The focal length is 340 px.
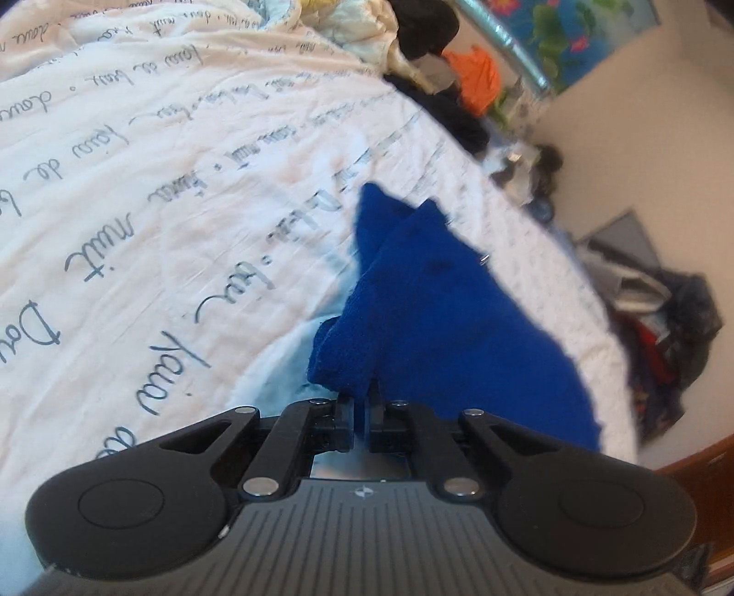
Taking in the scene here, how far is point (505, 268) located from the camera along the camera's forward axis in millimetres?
453

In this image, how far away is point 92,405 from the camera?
0.332ft

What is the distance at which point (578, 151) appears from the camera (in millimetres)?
2268

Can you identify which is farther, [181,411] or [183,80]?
[183,80]

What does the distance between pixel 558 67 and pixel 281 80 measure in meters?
2.555

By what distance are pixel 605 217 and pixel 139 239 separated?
9.181 ft

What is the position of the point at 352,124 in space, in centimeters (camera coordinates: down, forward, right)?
(-21.6, 36.0, -1.2)

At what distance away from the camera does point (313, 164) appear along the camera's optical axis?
0.882ft

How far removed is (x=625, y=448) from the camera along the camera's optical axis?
1.809ft

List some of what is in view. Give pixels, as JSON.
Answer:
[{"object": "wall", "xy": [699, 237]}, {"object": "small blue knit garment", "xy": [440, 316]}]

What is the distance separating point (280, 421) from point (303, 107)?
1.078ft

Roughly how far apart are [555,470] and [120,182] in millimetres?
225

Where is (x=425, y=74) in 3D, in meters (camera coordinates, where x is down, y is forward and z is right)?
(-0.625, 0.750, 0.168)

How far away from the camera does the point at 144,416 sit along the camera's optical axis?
0.115 metres

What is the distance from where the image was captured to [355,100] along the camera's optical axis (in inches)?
16.15

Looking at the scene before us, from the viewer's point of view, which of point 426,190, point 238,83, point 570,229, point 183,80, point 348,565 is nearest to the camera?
point 348,565

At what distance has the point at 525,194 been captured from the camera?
820mm

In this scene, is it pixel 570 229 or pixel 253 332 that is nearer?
pixel 253 332
